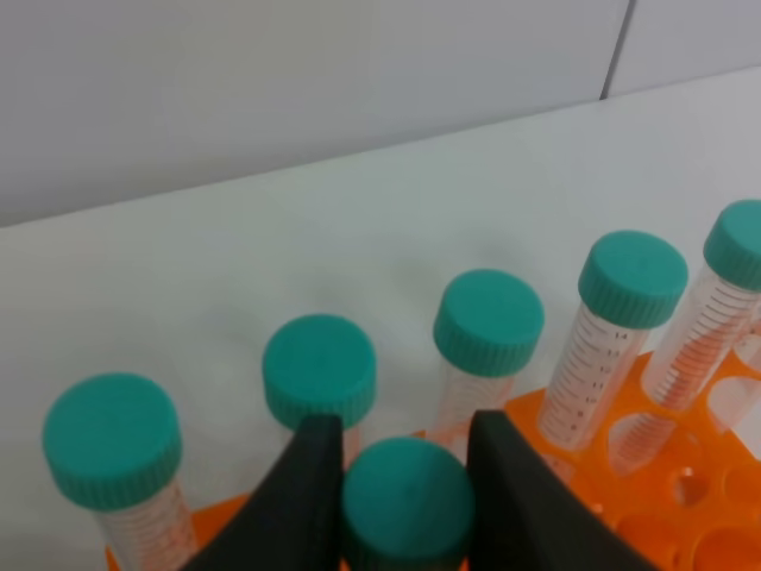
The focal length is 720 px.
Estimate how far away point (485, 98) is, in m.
0.38
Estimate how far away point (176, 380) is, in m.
0.26
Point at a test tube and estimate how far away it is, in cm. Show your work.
Position in the image: (407, 500)
Edge pixels: (341, 503), (473, 503)
Size in pixels = 473 - 341 = 132 px
True size ≈ 1.9 cm
Distance = focal length * true size / size in pixels = 720 * 1.9 / 132 = 10.4 cm
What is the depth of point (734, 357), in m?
0.22
